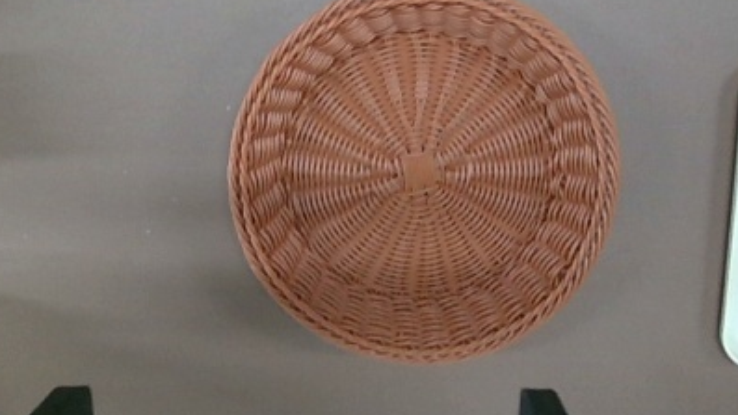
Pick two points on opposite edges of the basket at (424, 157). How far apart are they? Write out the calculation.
True span ≈ 28.9 cm
Edges: (229, 171), (618, 171)
Span in the image = 618 − 229 = 389 px
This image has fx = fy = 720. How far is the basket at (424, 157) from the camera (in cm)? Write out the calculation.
Distance from the camera = focal length × true span / span in the image = 720 × 28.9 / 389 = 53.5 cm
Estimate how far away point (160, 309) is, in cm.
61.4
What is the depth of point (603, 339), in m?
0.620
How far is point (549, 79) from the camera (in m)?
0.545
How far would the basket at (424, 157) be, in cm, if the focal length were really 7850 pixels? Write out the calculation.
Distance from the camera = focal length × true span / span in the image = 7850 × 28.9 / 389 = 583.2 cm
